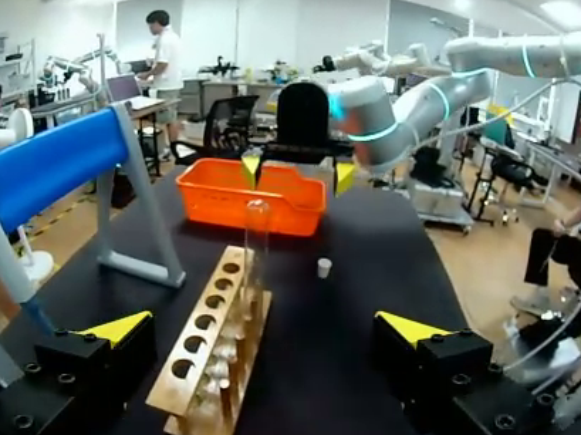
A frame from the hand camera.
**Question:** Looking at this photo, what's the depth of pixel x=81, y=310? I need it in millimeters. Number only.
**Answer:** 351

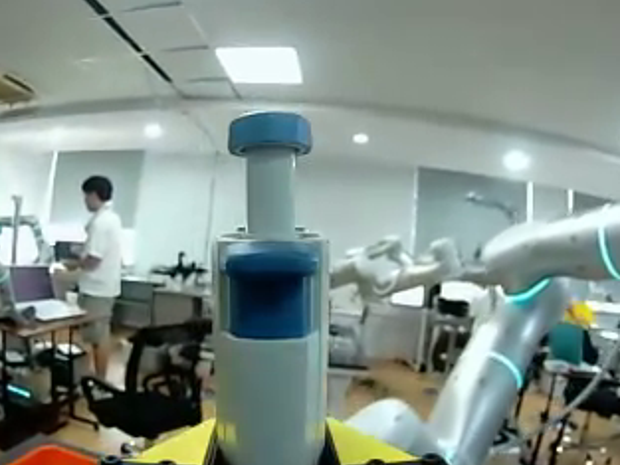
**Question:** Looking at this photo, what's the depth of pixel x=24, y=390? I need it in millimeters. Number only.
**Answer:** 2049

